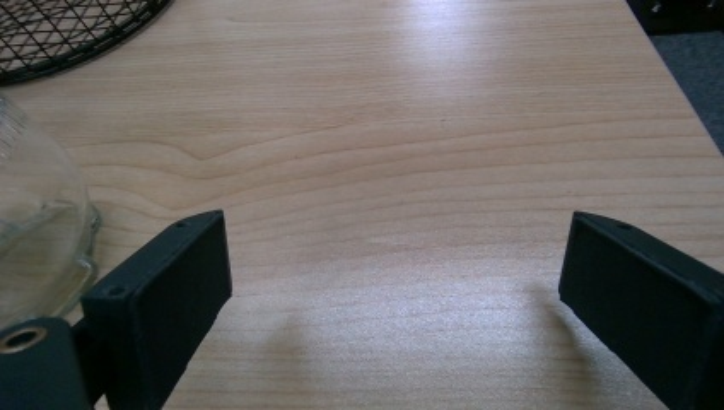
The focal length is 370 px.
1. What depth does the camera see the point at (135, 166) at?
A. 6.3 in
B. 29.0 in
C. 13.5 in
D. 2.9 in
A
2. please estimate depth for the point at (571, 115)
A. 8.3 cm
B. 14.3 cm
B
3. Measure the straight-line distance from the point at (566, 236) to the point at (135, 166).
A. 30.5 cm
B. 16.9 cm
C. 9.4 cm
B
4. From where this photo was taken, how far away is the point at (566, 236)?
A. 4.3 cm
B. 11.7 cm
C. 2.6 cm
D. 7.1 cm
B
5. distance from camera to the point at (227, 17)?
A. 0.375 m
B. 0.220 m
B
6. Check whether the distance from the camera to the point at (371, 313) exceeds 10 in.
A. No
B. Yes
A
